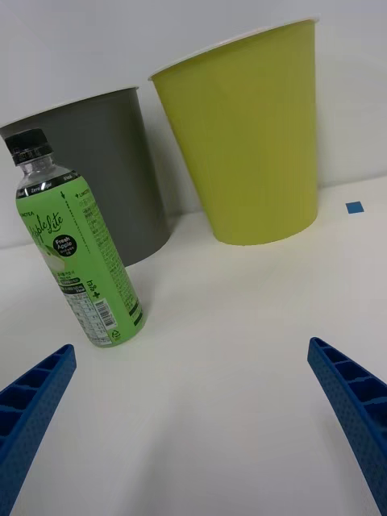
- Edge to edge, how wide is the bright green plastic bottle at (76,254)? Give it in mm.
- 60 millimetres.
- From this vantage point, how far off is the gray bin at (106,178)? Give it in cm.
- 41.7 centimetres.
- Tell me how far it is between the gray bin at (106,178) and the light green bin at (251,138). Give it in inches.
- 7.6 inches.
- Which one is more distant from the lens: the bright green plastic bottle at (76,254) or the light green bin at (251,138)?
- The light green bin.
